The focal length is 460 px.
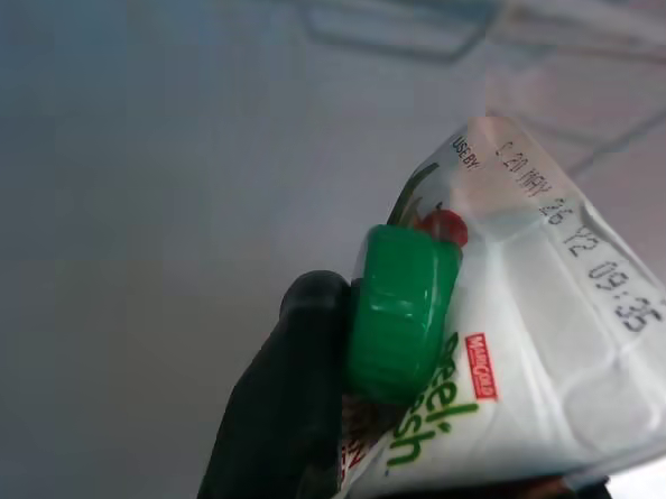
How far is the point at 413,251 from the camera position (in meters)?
0.067

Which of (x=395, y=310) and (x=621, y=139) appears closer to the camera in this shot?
(x=395, y=310)

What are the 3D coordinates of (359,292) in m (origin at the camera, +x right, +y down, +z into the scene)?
(0.004, 0.006, 0.068)

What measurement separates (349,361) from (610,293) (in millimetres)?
41

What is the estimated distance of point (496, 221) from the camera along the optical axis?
0.072m

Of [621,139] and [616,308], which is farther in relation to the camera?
[621,139]

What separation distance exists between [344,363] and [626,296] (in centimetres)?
4.4

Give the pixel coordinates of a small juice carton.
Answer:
(532, 356)

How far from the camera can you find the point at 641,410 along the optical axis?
0.065 metres

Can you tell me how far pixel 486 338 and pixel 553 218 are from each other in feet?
0.069

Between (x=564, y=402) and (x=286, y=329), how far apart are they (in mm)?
43

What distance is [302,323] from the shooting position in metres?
0.069

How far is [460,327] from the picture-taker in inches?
2.52

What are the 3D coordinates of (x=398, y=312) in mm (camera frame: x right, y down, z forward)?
(9, 9, 64)

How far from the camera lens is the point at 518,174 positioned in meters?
0.077

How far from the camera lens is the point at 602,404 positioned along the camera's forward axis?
0.066 m

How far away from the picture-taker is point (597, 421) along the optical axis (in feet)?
0.217
